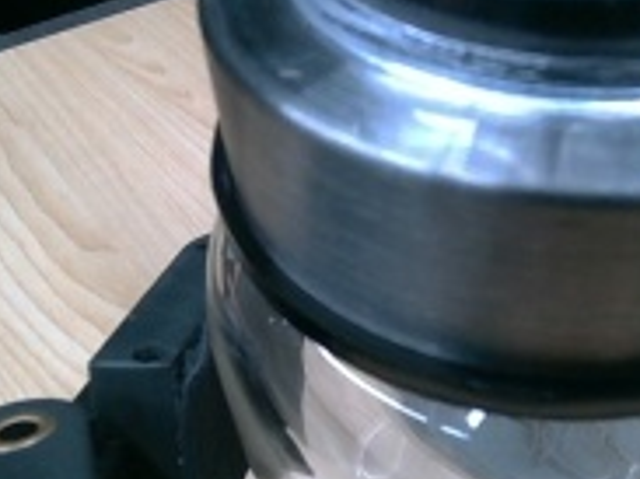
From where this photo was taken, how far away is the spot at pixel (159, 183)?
440 millimeters
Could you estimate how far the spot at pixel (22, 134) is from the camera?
477 millimeters
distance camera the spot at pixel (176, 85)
508 millimeters
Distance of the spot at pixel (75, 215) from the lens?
425 millimeters
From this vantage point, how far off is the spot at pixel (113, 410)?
74 millimeters
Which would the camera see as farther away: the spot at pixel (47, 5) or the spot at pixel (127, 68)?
the spot at pixel (47, 5)
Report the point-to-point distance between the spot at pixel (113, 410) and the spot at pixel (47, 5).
1649 millimeters
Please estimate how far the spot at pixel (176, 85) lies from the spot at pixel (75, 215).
126 millimeters
